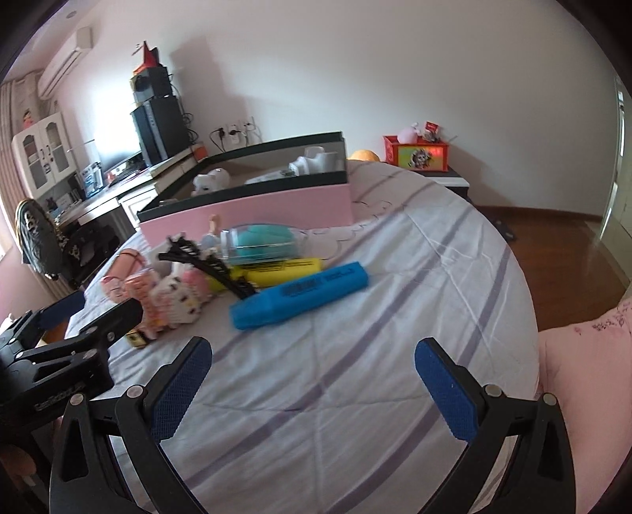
Prompt: what is distance of pixel <416, 120> to the camera
Use a full sentence.
Response: In camera coordinates, pixel <416, 120> has a depth of 112.2 cm.

Prompt: what is distance of pixel <178, 348> to the camera
Use a full sentence.
Response: In camera coordinates, pixel <178, 348> has a depth of 16.1 cm.

Prompt: what is distance of pixel <378, 172> to the camera
Use a full sentence.
Response: In camera coordinates, pixel <378, 172> has a depth of 34.3 cm.

Prompt: what is distance of pixel <184, 86> to the camera
Use a full sentence.
Response: In camera coordinates, pixel <184, 86> has a depth of 102.3 cm.

Prompt: what is distance of pixel <386, 181> to the camera
Use a full sentence.
Response: In camera coordinates, pixel <386, 181> has a depth of 31.5 cm.

